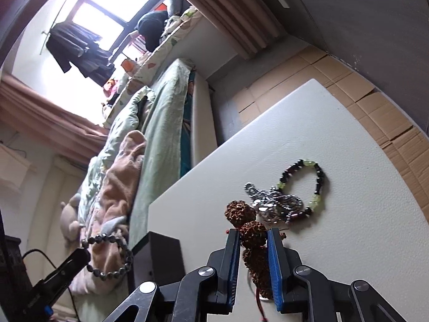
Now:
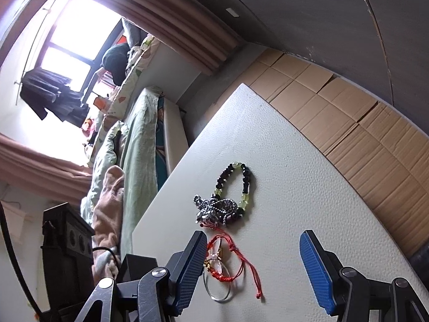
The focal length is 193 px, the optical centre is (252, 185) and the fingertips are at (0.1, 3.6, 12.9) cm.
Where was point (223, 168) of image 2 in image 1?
[289, 162]
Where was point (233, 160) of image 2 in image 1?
[303, 156]
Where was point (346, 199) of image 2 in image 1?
[417, 221]
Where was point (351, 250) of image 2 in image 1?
[414, 266]
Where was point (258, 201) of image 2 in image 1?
[330, 205]
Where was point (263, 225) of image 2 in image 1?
[333, 230]
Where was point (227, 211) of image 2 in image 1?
[292, 208]
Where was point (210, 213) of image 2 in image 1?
[272, 207]
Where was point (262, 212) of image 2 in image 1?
[334, 216]
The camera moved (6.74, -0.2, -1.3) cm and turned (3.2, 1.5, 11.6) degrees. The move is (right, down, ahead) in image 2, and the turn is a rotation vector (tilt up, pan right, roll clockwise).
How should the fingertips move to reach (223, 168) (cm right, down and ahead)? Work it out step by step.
Same point in image 1: (289, 162)
Lens distortion: small
With the camera's turn undone = (289, 162) rotated by (-3.2, -1.5, -11.6) degrees = (279, 166)
Parallax in x = 279 - 223 = 56 px
Pixels from centre = 279 - 252 = 27 px
Depth = (focal length * move right - pixels from centre * move ahead) / parallax = (193 * 6.74 - 27 * (-1.3)) / 56 = (1300.82 - (-35.1)) / 56 = 1335.92 / 56 = 23.9 cm
Right of the camera = (x - centre x) * depth / focal length = (223 - 252) * 23.9 / 193 = -3.6 cm
Down from the camera = (y - centre y) * depth / focal length = (168 - 185) * 23.9 / 193 = -2.1 cm
Offset = (right, down, depth) - fingertips = (-3.6, -2.1, 23.9) - (0.1, 3.6, 12.9) = (-3.7, -5.7, 11.0) cm
Between the fingers? no
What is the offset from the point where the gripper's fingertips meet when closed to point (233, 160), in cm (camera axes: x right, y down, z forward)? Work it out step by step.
Same point in image 1: (303, 156)
Lens distortion: small
With the camera's turn undone = (303, 156) rotated by (-3.2, -1.5, -11.6) degrees = (292, 158)
Parallax in x = 292 - 233 = 59 px
Pixels from centre = 292 - 252 = 40 px
Depth = (focal length * move right - pixels from centre * move ahead) / parallax = (193 * 6.74 - 40 * (-1.3)) / 59 = (1300.82 - (-52)) / 59 = 1352.82 / 59 = 22.9 cm
Right of the camera = (x - centre x) * depth / focal length = (233 - 252) * 22.9 / 193 = -2.3 cm
Down from the camera = (y - centre y) * depth / focal length = (160 - 185) * 22.9 / 193 = -3.0 cm
Offset = (right, down, depth) - fingertips = (-2.3, -3.0, 22.9) - (0.1, 3.6, 12.9) = (-2.4, -6.6, 10.0) cm
Between the fingers? no
